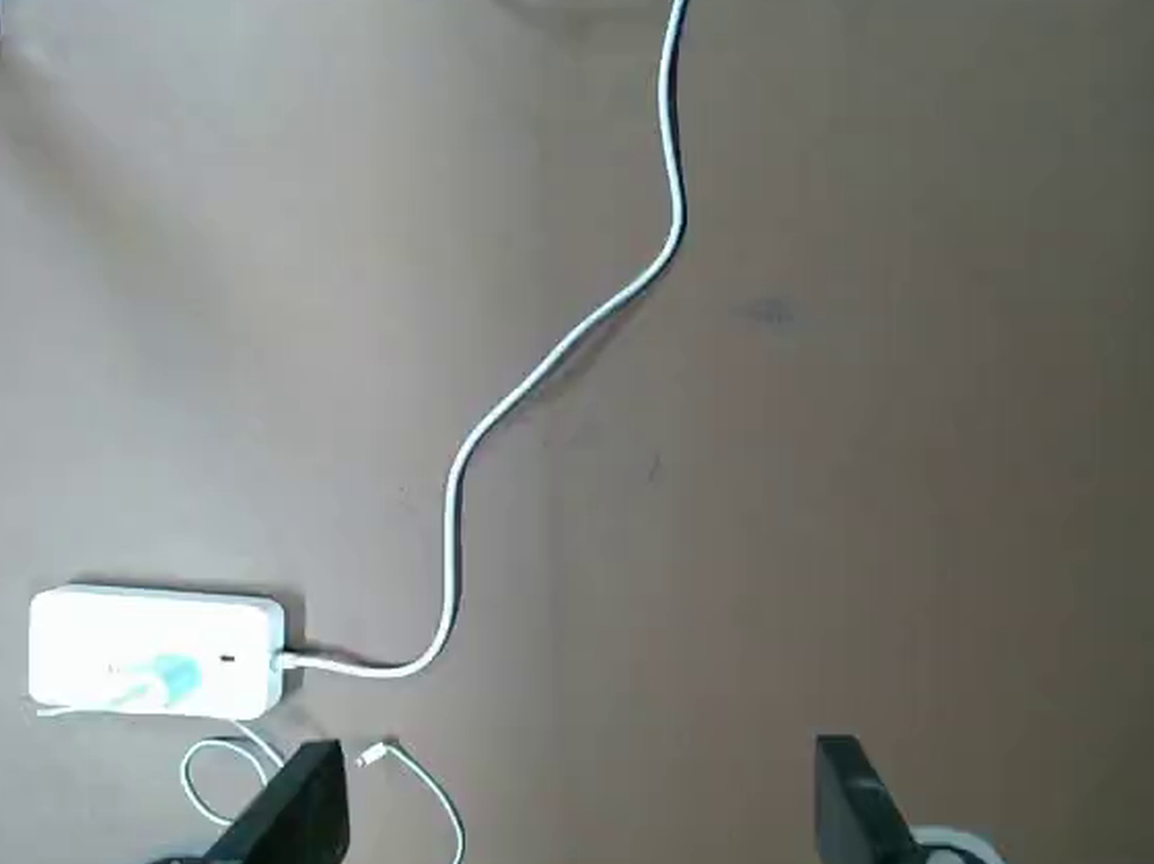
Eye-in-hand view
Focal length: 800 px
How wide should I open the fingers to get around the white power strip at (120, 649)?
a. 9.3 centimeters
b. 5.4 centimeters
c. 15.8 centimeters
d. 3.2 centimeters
a

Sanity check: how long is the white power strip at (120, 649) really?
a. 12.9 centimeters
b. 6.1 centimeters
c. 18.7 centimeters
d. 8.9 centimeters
c

